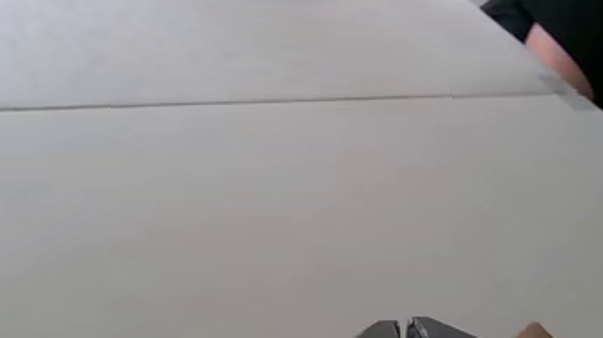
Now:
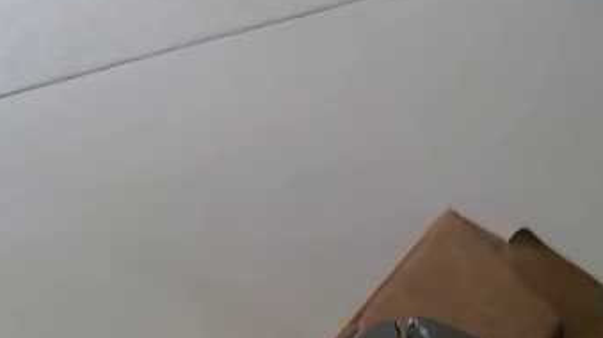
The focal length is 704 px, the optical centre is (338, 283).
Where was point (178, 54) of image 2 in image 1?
[235, 109]
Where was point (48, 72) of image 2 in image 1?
[108, 96]
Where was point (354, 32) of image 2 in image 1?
[402, 128]
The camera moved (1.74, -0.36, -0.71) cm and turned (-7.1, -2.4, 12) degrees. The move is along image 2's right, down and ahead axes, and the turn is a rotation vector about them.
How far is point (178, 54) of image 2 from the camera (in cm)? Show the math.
Same point in image 1: (235, 109)
Lens distortion: small
Corrected for the turn = (235, 109) rotated by (7.1, 2.4, -12) degrees = (217, 39)
Disparity in x = 217 - 178 = 39 px
Pixels from centre = 217 - 338 = -121 px
Depth = (focal length * move right - pixels from centre * move ahead) / disparity = (704 * 1.74 - (-121) * (-0.71)) / 39 = (1224.96 - 85.91) / 39 = 1139.05 / 39 = 29.2 cm
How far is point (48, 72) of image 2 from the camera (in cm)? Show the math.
Same point in image 1: (108, 96)
Lens distortion: small
Corrected for the turn = (108, 96) rotated by (7.1, 2.4, -12) degrees = (89, 54)
Disparity in x = 89 - 48 = 41 px
Pixels from centre = 89 - 338 = -249 px
Depth = (focal length * move right - pixels from centre * move ahead) / disparity = (704 * 1.74 - (-249) * (-0.71)) / 41 = (1224.96 - 176.79) / 41 = 1048.17 / 41 = 25.6 cm
